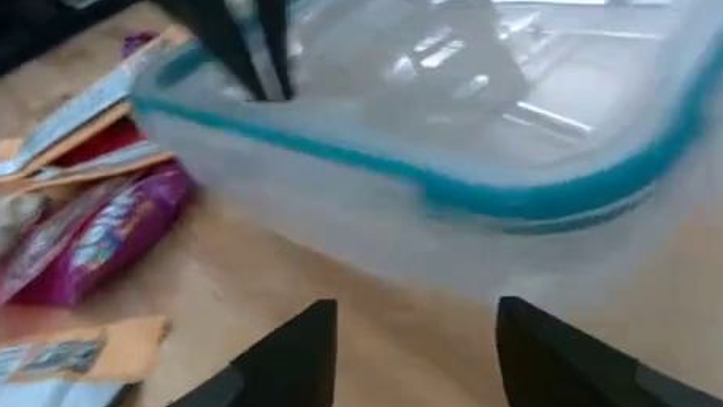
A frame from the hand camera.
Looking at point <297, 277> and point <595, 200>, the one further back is point <297, 277>.
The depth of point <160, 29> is 482 mm.
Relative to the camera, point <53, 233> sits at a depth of 225 mm.
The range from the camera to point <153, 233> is 218 mm.
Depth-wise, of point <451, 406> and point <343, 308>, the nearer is point <451, 406>.
